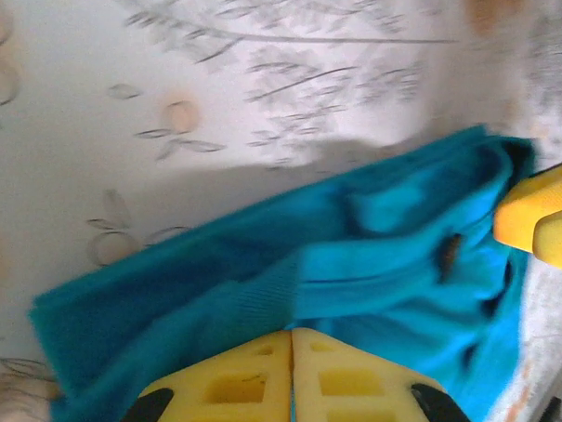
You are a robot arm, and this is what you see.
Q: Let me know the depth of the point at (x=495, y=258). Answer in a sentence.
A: The camera is 16.7 centimeters from the point at (x=495, y=258).
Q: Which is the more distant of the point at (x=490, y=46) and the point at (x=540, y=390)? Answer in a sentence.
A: The point at (x=540, y=390) is the more distant one.
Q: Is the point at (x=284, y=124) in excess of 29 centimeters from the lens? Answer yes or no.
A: no
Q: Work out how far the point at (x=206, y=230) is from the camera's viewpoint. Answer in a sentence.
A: The point at (x=206, y=230) sits about 10.0 centimeters away.
